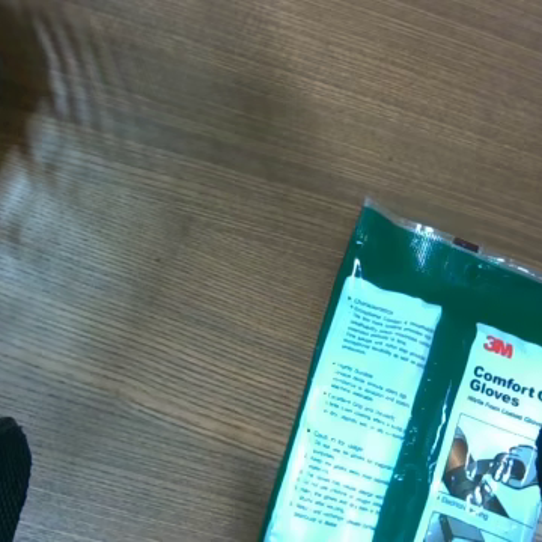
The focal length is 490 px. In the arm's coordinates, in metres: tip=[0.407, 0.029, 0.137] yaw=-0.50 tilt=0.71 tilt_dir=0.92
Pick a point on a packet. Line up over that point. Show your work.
Packet: at (441, 381)
Spot straight below the gripper: (243, 413)
Offset right in the image ≈ 0.096 m
Offset up in the image ≈ 0.016 m
Image right, in the arm's axes = (cos(yaw), sin(yaw)) = (cos(-0.50), sin(-0.50)) = (0.878, -0.479)
Image up, in the arm's axes = (-sin(yaw), cos(yaw)) = (0.479, 0.878)
Move = offset right × image right + offset up × image up = 0.096 × (0.878, -0.479) + 0.016 × (0.479, 0.878) = (0.092, -0.032) m
Target = tip + move = (0.407, 0.029) + (0.092, -0.032) = (0.499, -0.003) m
Length of the move = √(0.092² + (-0.032)²) = 0.097 m
Lined up already (within 0.02 m)? 0.097 ≥ 0.02, so no
